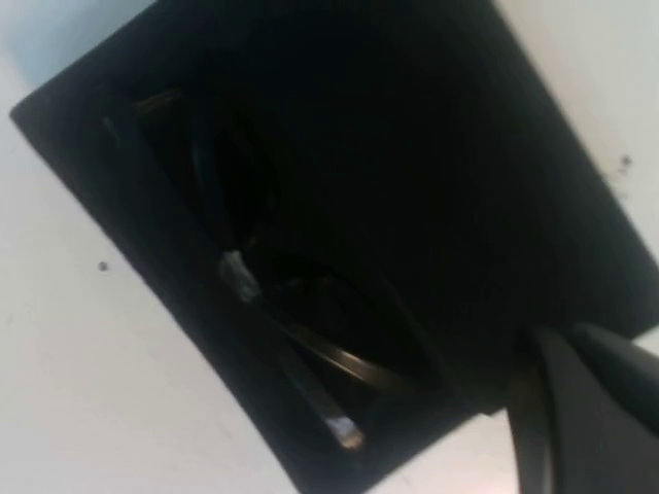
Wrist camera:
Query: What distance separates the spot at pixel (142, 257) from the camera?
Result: About 19.5cm
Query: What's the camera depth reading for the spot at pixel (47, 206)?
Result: About 22.4cm
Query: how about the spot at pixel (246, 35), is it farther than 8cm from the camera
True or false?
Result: True
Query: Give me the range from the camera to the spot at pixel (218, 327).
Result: About 19.8cm
